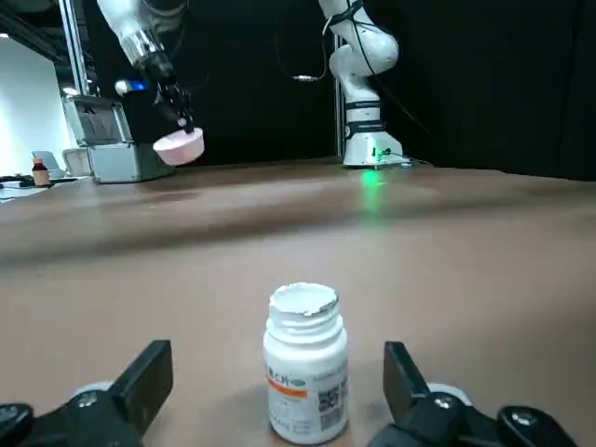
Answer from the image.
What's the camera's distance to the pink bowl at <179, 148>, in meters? About 0.688m.
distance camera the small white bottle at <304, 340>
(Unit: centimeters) The small white bottle at <304, 340> sits about 13.0cm away.
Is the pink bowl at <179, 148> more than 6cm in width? yes
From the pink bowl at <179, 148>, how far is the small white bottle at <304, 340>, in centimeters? The distance is about 63.4cm.
